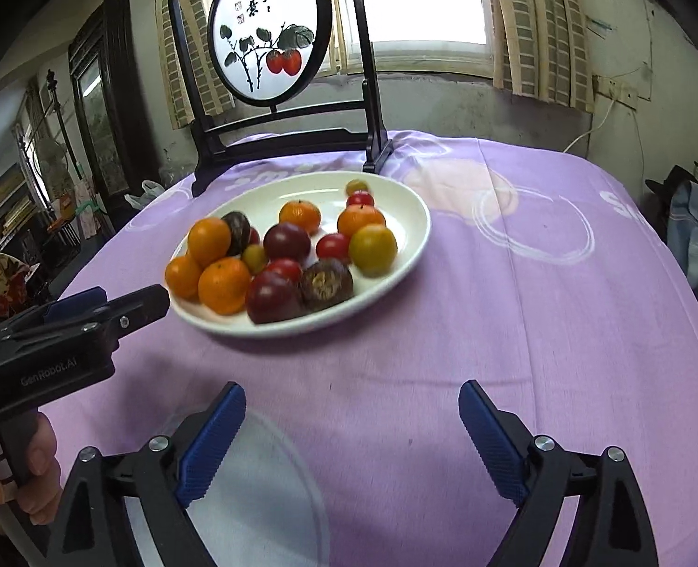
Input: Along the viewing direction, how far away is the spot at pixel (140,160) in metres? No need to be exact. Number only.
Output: 1.15
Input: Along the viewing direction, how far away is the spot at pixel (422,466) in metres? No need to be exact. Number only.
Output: 0.13
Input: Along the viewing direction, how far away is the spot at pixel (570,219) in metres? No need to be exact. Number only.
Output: 0.25
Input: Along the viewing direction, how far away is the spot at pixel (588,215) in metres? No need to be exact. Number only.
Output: 0.26
